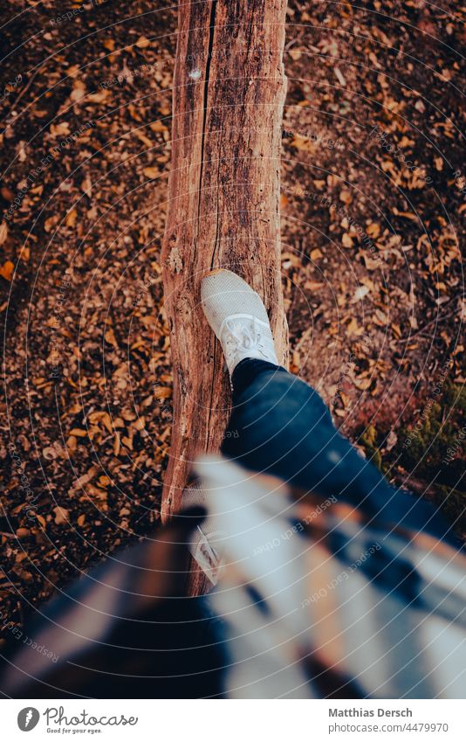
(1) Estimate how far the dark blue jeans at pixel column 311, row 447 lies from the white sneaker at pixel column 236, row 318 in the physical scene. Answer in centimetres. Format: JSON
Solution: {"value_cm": 26.2}
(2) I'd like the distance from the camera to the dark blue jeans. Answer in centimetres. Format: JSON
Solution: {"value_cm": 104.7}
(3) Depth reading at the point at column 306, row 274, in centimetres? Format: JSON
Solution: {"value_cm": 154.4}
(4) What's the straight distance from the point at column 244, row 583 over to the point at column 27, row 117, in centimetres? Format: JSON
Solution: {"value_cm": 115.1}
